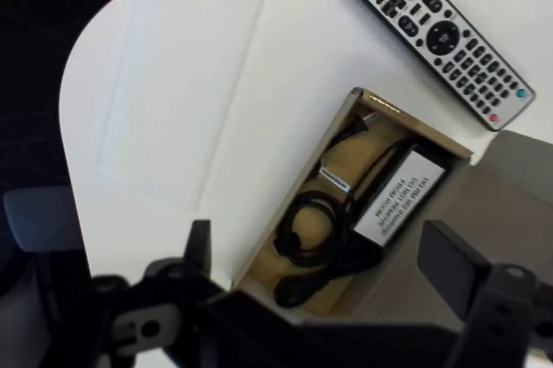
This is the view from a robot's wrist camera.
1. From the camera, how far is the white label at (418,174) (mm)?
About 376 millimetres
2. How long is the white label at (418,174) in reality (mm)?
About 97 millimetres
